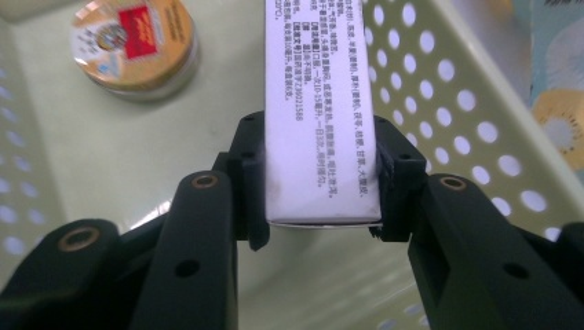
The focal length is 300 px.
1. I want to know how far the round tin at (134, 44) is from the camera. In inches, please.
6.7 inches
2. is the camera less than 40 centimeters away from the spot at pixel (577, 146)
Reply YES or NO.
YES
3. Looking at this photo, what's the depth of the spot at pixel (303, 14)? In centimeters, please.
10.2 centimeters
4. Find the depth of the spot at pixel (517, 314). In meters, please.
0.046 meters
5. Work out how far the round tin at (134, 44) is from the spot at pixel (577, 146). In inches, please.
9.8 inches
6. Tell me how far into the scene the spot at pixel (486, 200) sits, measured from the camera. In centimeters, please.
7.4 centimeters
